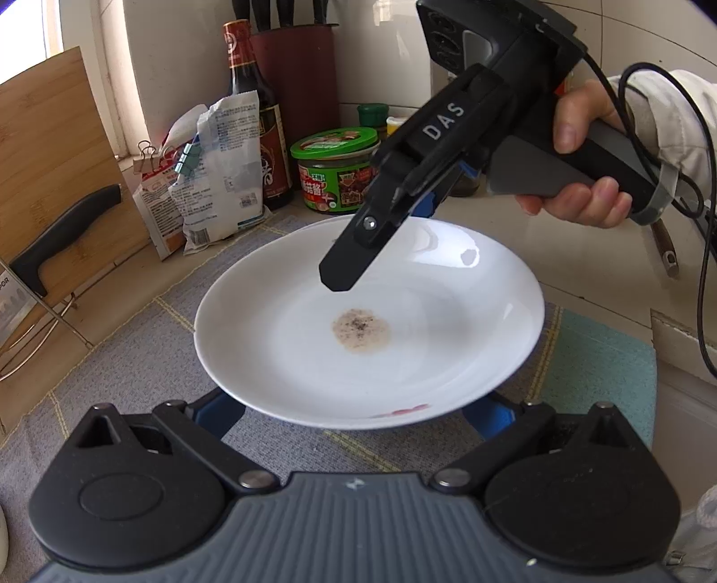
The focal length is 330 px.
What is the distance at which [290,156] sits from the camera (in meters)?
0.39

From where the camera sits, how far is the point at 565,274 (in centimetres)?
27.6

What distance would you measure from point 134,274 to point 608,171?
448 millimetres

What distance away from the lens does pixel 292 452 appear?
17.6 cm

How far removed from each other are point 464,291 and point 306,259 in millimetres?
99

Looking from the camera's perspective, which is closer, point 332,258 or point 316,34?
point 332,258

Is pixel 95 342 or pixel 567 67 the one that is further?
pixel 95 342

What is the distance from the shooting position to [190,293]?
293 millimetres

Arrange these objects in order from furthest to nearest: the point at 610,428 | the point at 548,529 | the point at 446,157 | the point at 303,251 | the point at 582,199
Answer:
1. the point at 303,251
2. the point at 582,199
3. the point at 446,157
4. the point at 610,428
5. the point at 548,529

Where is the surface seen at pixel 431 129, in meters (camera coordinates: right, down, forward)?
(0.026, -0.059, 0.102)

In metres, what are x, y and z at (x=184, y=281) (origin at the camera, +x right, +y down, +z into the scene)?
(-0.173, -0.020, 0.307)

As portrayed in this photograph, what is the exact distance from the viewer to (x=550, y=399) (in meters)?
0.18

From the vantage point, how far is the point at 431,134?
0.10 m

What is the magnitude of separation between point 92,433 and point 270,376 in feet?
0.28

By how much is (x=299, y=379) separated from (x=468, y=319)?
90mm

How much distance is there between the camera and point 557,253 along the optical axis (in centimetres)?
30.2

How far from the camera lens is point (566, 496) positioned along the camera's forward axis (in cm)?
4.8

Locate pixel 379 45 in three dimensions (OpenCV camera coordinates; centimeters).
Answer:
(3.3, -33.5, 34.3)

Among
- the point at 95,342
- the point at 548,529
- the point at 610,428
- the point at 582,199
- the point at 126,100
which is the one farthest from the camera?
the point at 126,100

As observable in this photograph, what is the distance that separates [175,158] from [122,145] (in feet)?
0.52

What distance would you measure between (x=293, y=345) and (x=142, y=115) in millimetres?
374

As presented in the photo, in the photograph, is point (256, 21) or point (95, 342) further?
point (256, 21)

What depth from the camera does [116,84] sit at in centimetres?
30.0
